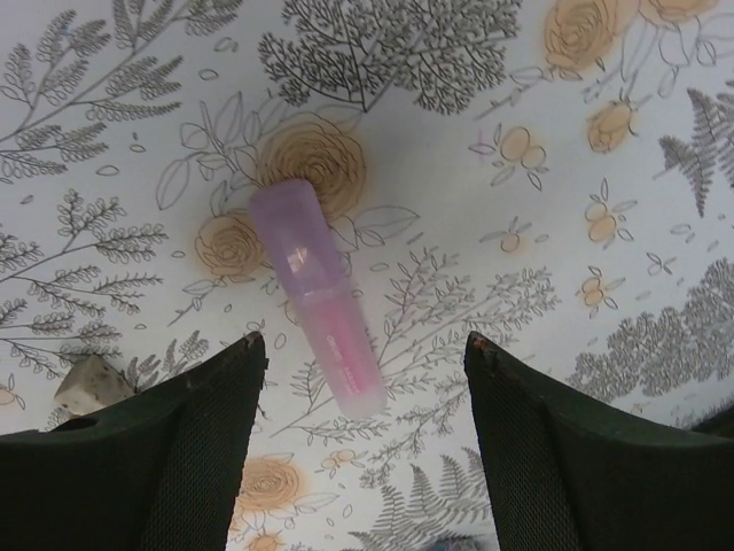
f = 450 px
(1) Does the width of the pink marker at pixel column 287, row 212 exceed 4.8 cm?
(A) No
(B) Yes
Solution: (A) No
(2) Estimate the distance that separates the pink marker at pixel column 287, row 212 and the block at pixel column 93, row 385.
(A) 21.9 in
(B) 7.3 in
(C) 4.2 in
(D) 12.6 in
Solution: (C) 4.2 in
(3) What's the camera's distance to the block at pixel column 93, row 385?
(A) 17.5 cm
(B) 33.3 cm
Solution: (A) 17.5 cm
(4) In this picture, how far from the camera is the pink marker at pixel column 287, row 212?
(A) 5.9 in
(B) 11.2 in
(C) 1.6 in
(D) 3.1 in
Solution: (A) 5.9 in
